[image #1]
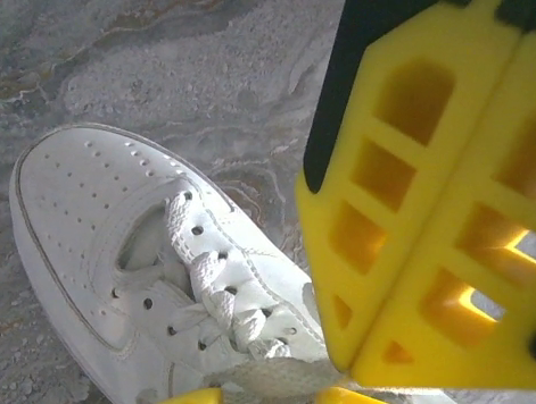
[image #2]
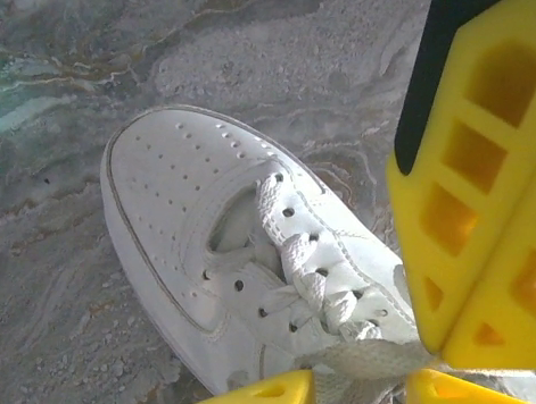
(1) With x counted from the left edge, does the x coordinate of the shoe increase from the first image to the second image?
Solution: yes
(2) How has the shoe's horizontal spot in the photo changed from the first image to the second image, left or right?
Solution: right
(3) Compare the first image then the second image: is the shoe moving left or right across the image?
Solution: right
